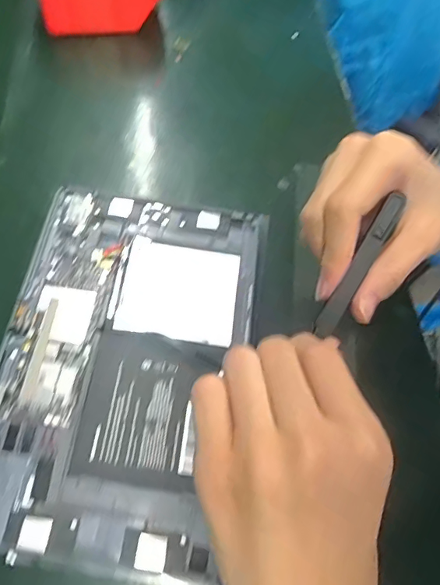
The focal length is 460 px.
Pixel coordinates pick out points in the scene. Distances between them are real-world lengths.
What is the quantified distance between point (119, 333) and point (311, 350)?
6.12 inches

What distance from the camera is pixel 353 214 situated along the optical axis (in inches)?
9.08

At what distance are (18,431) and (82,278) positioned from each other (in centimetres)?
11.3

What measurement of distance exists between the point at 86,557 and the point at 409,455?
0.981 feet

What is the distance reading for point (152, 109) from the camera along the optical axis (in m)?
0.47

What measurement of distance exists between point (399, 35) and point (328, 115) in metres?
0.52

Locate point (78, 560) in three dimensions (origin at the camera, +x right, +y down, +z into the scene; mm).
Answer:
(-80, 150, 254)

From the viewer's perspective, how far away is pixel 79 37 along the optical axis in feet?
1.62

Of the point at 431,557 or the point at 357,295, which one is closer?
the point at 357,295

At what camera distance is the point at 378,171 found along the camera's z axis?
0.24 m

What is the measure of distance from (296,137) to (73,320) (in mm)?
285

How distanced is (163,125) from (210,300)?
0.22m

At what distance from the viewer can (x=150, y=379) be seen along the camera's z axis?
0.30m

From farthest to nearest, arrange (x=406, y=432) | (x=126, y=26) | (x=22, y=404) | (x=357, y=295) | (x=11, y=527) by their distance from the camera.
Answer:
1. (x=126, y=26)
2. (x=406, y=432)
3. (x=22, y=404)
4. (x=11, y=527)
5. (x=357, y=295)

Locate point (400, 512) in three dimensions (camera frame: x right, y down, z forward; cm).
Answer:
(15.3, 18.7, 40.2)

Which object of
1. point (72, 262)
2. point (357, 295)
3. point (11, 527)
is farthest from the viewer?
point (72, 262)

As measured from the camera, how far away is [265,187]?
1.390 feet

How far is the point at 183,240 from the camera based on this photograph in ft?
1.17

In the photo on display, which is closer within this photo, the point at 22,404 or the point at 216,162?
the point at 22,404

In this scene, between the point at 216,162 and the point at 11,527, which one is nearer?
the point at 11,527

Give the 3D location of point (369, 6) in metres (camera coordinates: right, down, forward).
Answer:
(0.245, -0.472, 0.762)

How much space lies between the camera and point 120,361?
30.9 cm

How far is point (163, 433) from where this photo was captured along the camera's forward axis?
0.956ft
